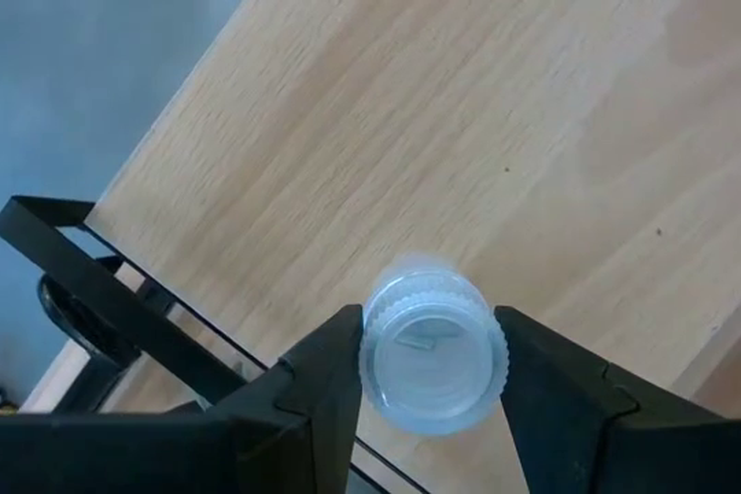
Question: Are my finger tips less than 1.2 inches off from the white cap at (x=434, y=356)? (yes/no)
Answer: Yes

